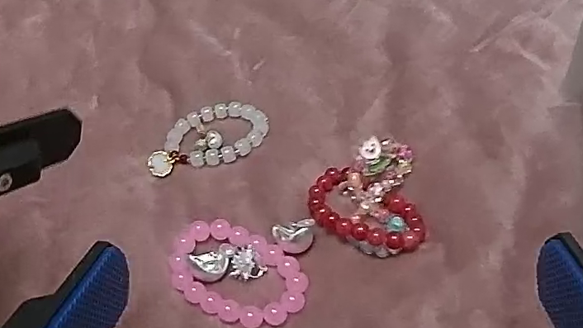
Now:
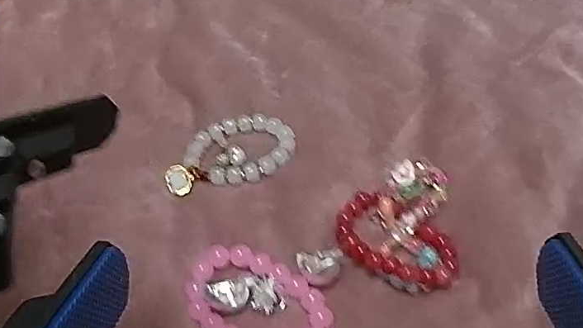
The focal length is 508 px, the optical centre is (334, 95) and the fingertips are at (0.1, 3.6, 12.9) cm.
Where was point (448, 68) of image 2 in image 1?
[411, 55]
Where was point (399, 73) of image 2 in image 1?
[364, 62]
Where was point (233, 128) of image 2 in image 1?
[210, 115]
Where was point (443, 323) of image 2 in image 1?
[412, 282]
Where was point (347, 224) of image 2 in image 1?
[319, 197]
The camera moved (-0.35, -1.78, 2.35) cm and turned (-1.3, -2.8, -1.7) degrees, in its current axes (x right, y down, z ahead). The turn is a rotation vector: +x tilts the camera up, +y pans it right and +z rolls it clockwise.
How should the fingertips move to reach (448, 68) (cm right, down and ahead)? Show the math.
In image 1: (411, 55)
Lens distortion: small
Corrected for the turn = (411, 55) rotated by (1.3, 2.8, 1.7) degrees = (438, 46)
Disparity in y = 46 - 68 = -22 px
Pixels from centre = 46 - 95 = -49 px
Depth = (focal length · move down - pixels from centre · move ahead) / disparity = (508 · (-1.78) - (-49) · 2.35) / (-22) = (-904.24 - (-115.15)) / (-22) = -789.09 / (-22) = 35.9 cm
Right of the camera ≈ 8.3 cm
Down from the camera ≈ -2.0 cm
Offset = (right, down, depth) - fingertips = (8.3, -2.0, 35.9) - (0.1, 3.6, 12.9) = (8.2, -5.6, 23.0) cm
Is that point where the fingertips would close? no
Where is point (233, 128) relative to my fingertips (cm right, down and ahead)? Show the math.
In image 1: (210, 115)
Lens distortion: small
Corrected for the turn = (210, 115) rotated by (1.3, 2.8, 1.7) degrees = (236, 100)
Disparity in y = 100 - 128 = -28 px
Pixels from centre = 100 - 95 = 5 px
Depth = (focal length · move down - pixels from centre · move ahead) / disparity = (508 · (-1.78) - 5 · 2.35) / (-28) = (-904.24 - 11.75) / (-28) = -915.99 / (-28) = 32.7 cm
Right of the camera = (x - centre x) · depth / focal length = (233 - 334) · 32.7 / 508 = -6.5 cm
Down from the camera = (y - centre y) · depth / focal length = (128 - 95) · 32.7 / 508 = 2.1 cm
Offset = (right, down, depth) - fingertips = (-6.5, 2.1, 32.7) - (0.1, 3.6, 12.9) = (-6.6, -1.5, 19.8) cm
Is that point where the fingertips would close? no
